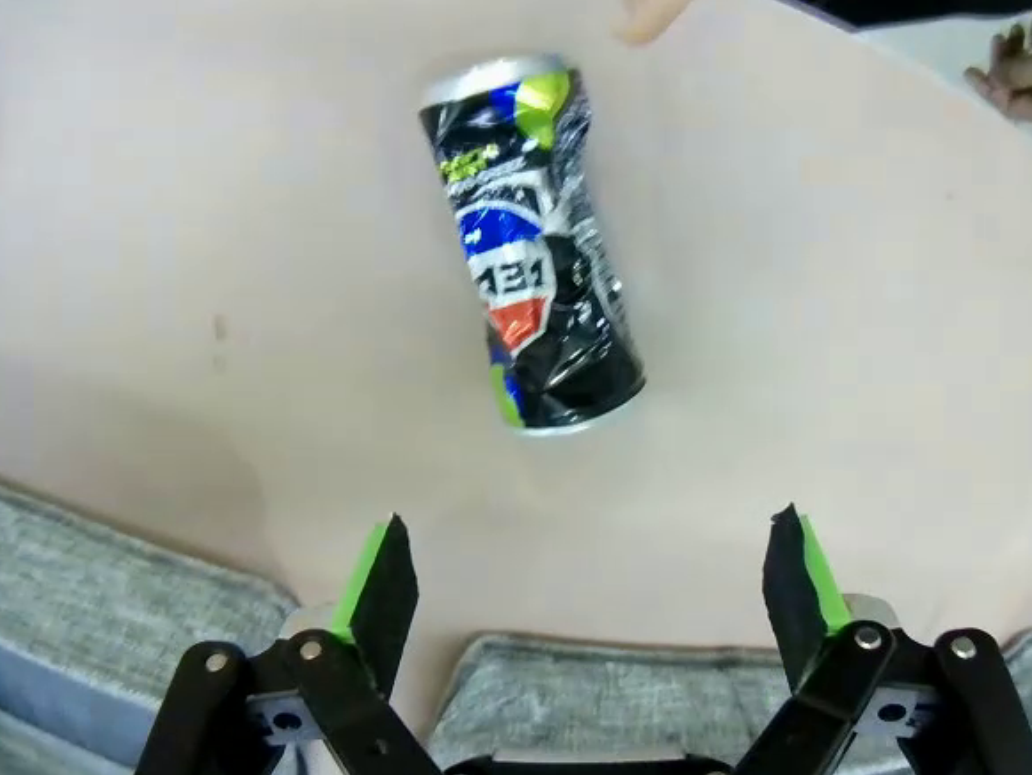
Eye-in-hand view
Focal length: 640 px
Question: How long do you think the can is? Report lengths in cm.
Answer: 11.0 centimeters

